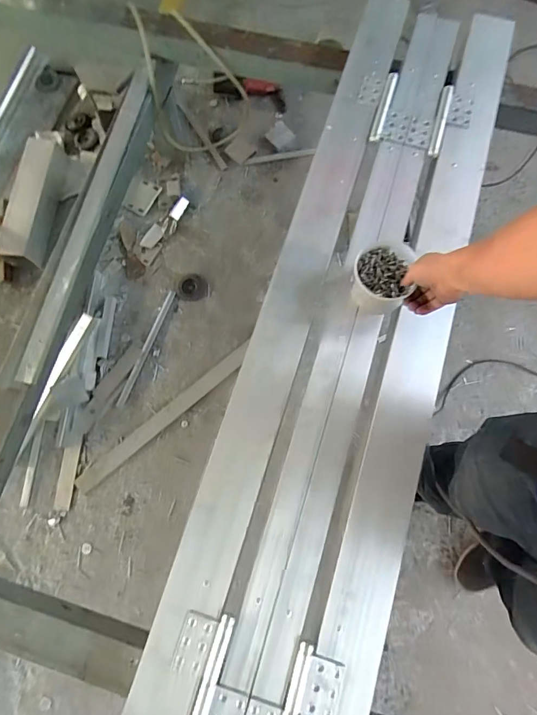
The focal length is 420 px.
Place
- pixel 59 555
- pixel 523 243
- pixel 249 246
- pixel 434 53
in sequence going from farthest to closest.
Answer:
1. pixel 249 246
2. pixel 59 555
3. pixel 434 53
4. pixel 523 243

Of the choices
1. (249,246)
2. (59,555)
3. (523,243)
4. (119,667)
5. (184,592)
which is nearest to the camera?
(523,243)

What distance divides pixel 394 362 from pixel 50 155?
1413mm

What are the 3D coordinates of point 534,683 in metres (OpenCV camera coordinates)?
(0.690, 0.844, 1.108)

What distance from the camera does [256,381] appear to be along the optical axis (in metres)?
0.80

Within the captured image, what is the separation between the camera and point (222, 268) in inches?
57.37

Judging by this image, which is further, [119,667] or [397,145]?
[397,145]

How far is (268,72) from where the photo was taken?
1.14 meters

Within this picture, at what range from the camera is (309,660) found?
67.8 cm

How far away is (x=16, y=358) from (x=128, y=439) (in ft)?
1.44

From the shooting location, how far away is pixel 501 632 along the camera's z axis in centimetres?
112.5

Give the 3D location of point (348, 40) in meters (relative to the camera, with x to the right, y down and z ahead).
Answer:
(0.398, -1.587, 2.007)

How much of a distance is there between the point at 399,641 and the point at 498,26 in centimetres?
159.2

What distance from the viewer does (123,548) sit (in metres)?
1.25

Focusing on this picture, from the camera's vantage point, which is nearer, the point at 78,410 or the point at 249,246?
the point at 78,410

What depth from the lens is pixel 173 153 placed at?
60.95 inches

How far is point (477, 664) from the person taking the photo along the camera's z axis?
113.0 centimetres

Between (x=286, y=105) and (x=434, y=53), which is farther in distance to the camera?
(x=286, y=105)

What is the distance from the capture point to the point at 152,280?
1455 millimetres

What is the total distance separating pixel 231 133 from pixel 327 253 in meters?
0.98

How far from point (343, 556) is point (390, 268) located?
518 millimetres

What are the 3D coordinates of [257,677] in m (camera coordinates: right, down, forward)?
(-0.016, 0.499, 0.681)

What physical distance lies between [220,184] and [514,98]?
3.136 feet
